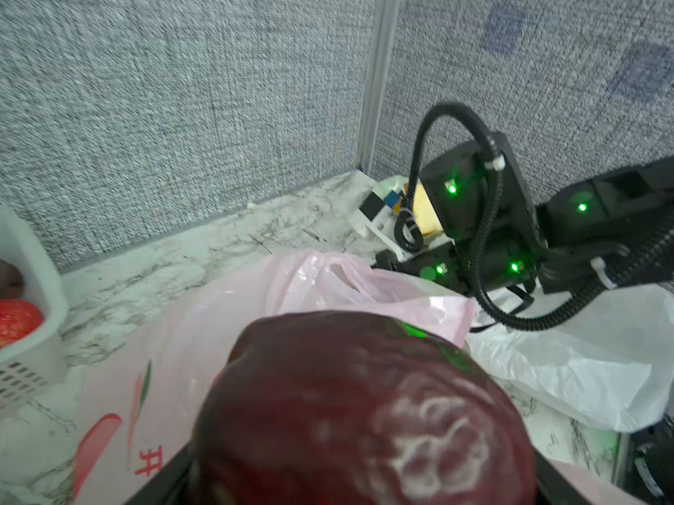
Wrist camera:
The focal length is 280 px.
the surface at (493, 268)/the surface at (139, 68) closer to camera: The surface at (493, 268)
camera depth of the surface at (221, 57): 509 mm
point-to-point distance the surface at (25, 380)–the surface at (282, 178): 540 mm
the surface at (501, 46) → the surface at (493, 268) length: 516 mm
